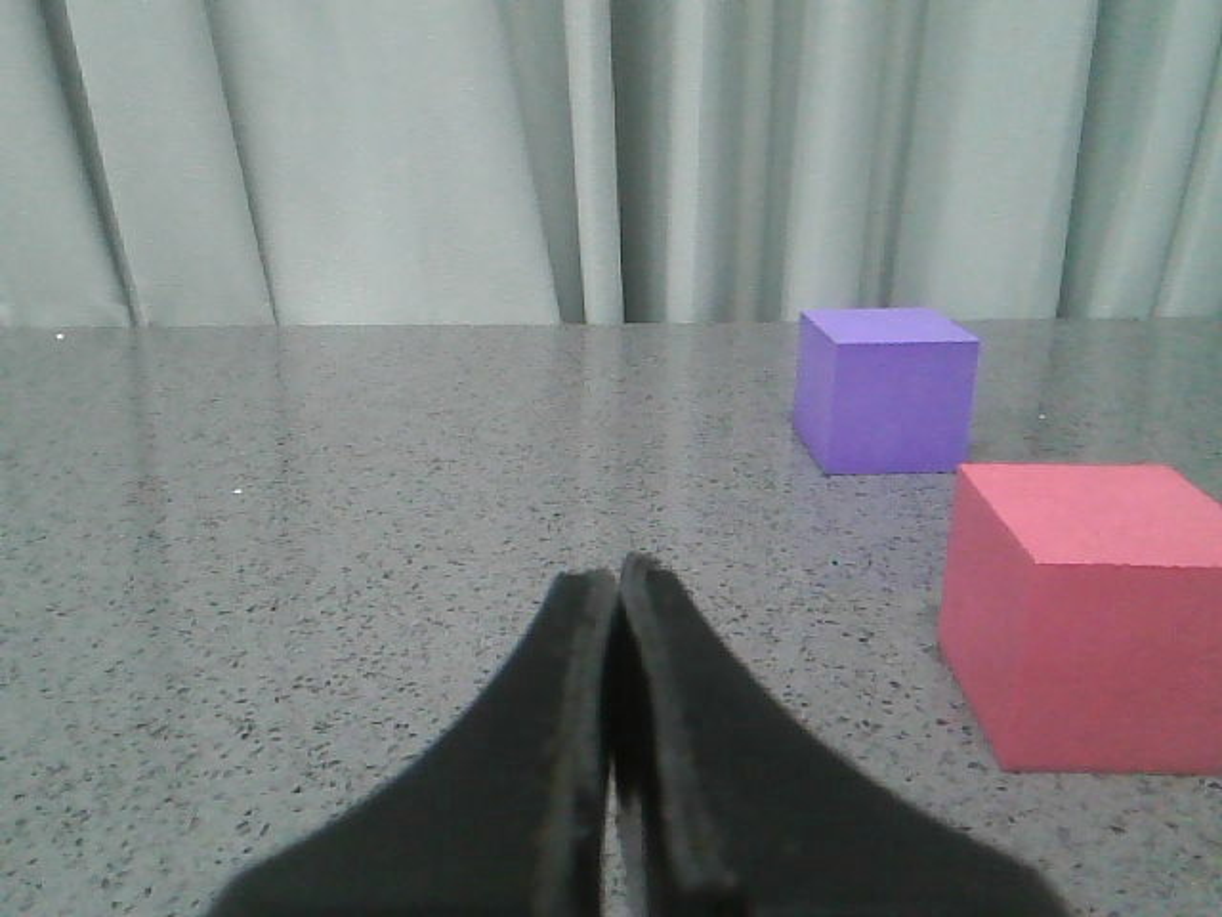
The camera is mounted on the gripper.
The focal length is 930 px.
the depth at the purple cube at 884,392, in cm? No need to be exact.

It's 39 cm away.

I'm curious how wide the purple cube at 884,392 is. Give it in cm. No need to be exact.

Maybe 8 cm.

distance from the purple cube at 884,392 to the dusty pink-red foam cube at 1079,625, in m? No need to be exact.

They're about 0.18 m apart.

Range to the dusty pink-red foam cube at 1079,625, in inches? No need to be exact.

9 in.

